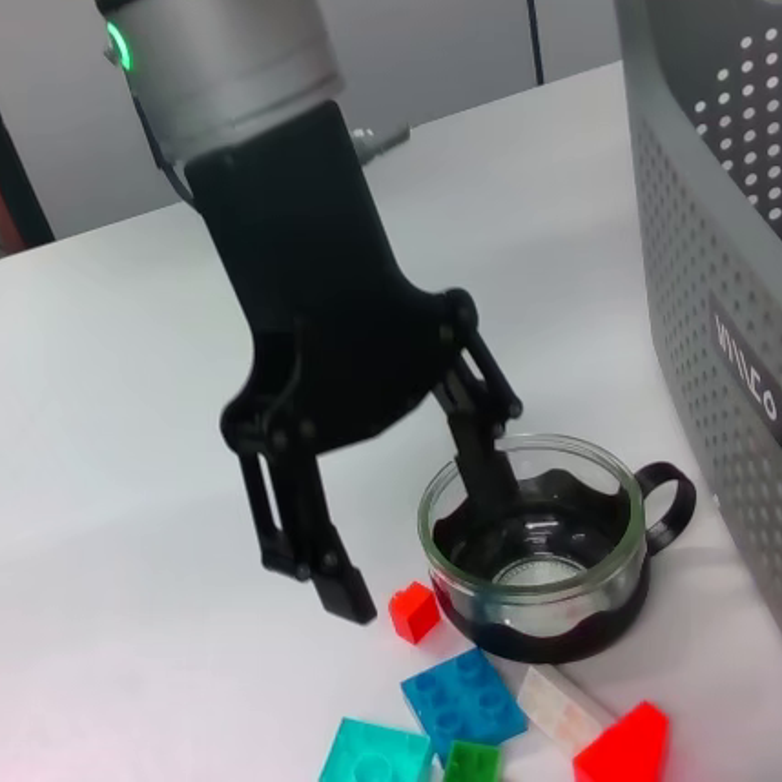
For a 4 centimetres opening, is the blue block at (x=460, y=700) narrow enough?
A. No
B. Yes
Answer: B
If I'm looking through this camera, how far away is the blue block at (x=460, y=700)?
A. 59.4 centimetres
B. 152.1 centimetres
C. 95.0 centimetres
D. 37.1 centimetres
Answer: D
